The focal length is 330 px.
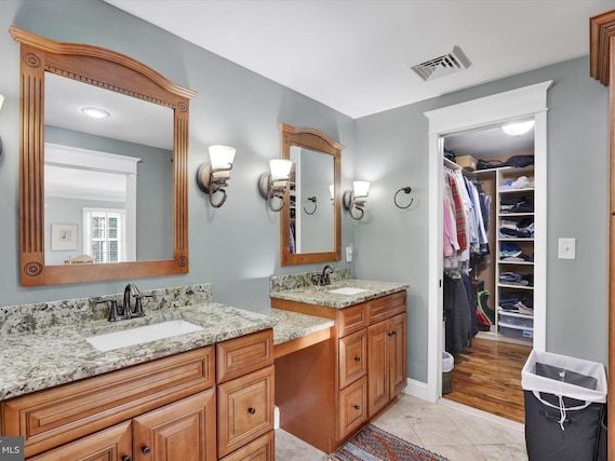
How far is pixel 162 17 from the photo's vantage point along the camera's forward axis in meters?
1.68

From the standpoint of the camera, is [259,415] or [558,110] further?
[558,110]

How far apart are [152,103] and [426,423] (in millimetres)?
2700

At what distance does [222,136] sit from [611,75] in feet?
6.33

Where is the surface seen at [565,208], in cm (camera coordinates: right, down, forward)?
(164, -14, 219)

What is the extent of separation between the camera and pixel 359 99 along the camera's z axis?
2765 mm

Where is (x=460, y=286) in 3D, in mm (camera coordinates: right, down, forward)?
(1539, 567, 3420)

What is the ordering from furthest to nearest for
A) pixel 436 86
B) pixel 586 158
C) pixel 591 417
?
pixel 436 86 → pixel 586 158 → pixel 591 417

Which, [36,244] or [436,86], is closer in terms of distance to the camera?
[36,244]

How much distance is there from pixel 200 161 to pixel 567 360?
8.31 ft

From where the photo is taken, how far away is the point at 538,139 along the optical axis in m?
2.27

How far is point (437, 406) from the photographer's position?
103 inches

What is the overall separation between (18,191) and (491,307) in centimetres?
475

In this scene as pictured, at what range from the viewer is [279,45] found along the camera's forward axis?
1960mm

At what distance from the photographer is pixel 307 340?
6.19 feet

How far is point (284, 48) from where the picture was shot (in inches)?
78.1

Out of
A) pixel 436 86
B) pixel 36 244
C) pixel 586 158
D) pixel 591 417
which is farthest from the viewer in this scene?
pixel 436 86

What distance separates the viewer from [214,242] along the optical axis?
200cm

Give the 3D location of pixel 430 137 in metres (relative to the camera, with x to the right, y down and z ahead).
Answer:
(0.99, -0.75, 2.74)

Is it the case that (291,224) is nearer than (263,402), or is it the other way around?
(263,402)

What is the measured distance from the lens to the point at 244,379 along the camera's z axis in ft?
4.73

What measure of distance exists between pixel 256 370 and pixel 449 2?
1.97 m

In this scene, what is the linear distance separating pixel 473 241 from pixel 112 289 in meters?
3.43
